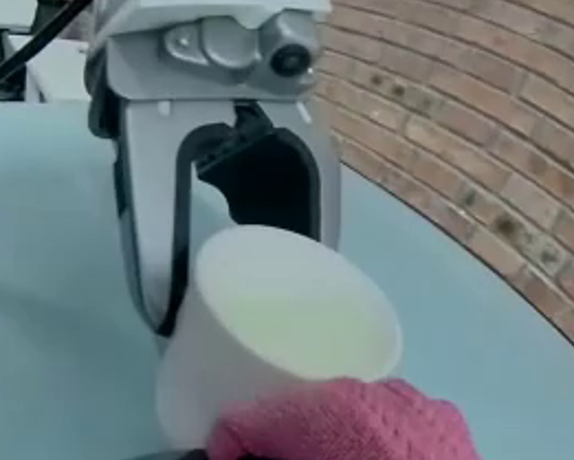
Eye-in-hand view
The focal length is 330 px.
Give the 3D distance separating point [254, 34] and point [429, 362].
Answer: 28cm.
What is the distance between the camera and point [128, 137]?
Answer: 12cm.
What distance is point [432, 267] from the camera at?
Answer: 48cm.
nearer the camera? point [454, 115] or point [412, 432]
Answer: Point [412, 432].
Quick check: how far is point [432, 267] from point [454, 115]?
Answer: 36cm.
